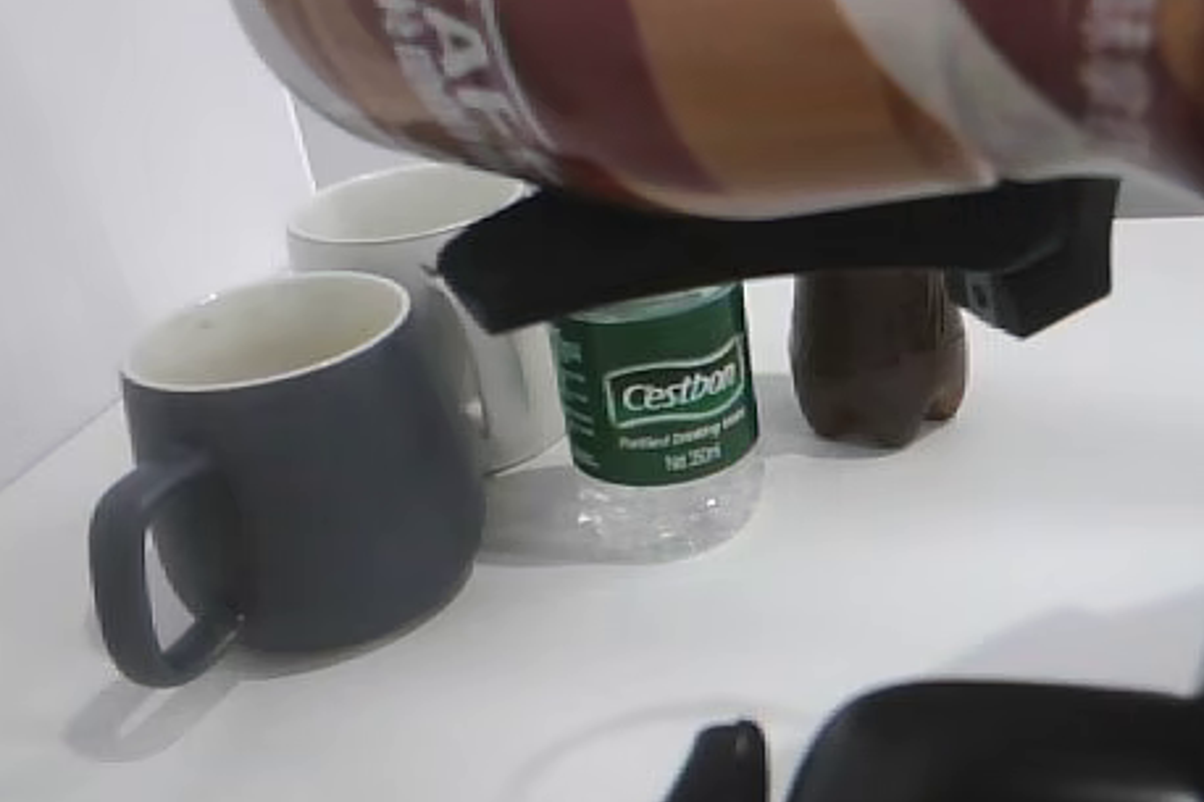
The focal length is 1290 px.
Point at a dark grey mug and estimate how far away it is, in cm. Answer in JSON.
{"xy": [303, 485], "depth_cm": 33.6}
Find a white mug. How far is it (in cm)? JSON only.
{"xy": [385, 222], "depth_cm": 44.0}
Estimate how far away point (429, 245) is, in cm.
40.5
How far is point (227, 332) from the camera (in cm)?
37.8
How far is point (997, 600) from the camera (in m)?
0.357
